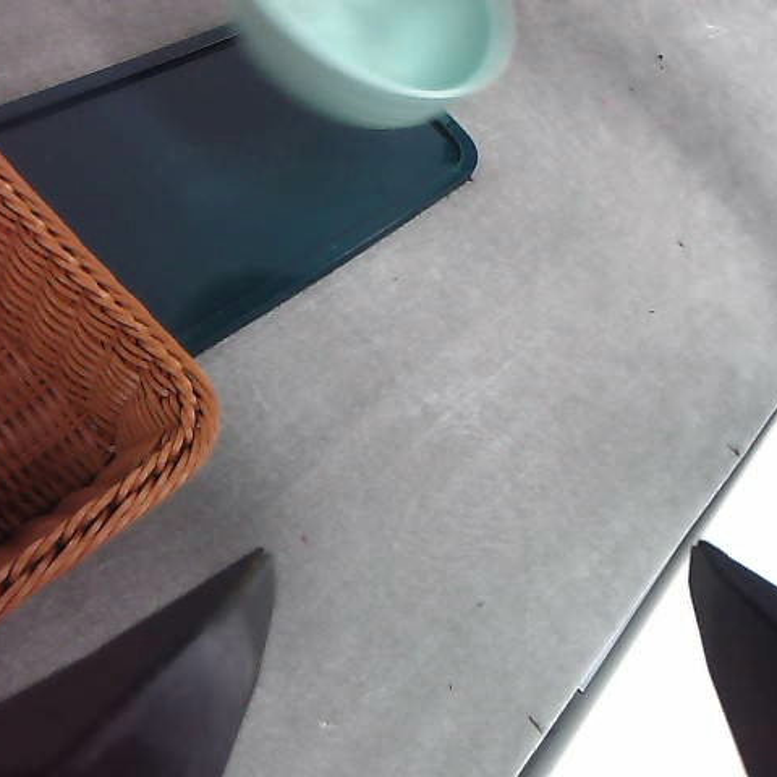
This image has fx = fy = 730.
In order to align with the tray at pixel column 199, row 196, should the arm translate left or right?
left
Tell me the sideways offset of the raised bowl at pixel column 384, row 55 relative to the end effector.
left: 0.05 m
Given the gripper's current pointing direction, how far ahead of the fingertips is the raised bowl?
0.32 m
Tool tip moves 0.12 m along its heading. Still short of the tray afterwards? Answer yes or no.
yes
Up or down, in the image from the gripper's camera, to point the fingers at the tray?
up
